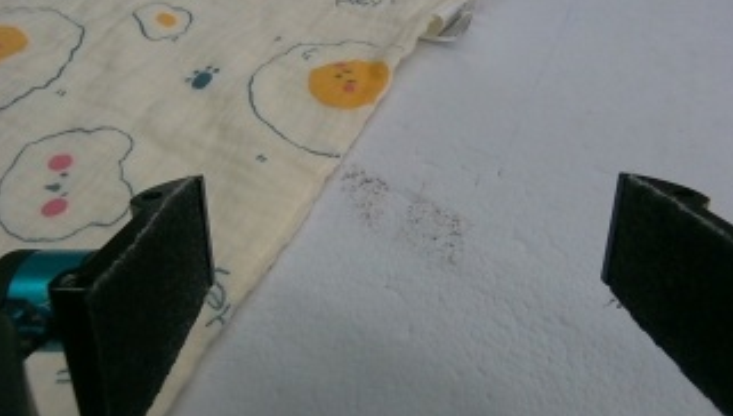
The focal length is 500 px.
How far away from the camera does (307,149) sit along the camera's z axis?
0.192 metres

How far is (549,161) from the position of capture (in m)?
0.192

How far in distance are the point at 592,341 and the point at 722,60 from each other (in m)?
0.174

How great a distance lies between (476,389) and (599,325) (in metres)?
0.044

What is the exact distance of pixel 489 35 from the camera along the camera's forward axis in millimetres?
243

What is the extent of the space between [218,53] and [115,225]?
0.332 feet

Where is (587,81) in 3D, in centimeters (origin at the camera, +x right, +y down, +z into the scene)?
(10.0, -5.7, 22.2)

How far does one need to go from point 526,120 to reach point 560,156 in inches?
0.89

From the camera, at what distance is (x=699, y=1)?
0.269 m

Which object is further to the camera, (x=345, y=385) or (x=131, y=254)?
(x=345, y=385)

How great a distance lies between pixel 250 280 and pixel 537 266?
92 mm

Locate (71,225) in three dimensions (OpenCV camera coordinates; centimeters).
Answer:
(-10.1, 0.6, 16.7)

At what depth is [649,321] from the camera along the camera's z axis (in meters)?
0.090

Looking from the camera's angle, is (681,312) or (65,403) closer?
(681,312)

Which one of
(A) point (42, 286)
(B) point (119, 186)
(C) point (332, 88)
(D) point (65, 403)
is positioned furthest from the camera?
(C) point (332, 88)

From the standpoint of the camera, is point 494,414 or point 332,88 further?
point 332,88

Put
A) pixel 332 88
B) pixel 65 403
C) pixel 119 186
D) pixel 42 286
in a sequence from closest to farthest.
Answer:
pixel 42 286, pixel 65 403, pixel 119 186, pixel 332 88

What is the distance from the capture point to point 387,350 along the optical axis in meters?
0.144

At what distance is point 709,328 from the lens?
0.076 metres

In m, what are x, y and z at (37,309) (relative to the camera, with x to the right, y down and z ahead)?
(-0.047, 0.014, 0.070)

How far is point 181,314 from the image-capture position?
0.294ft

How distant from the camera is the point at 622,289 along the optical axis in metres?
0.097

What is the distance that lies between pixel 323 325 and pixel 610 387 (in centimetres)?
8.2
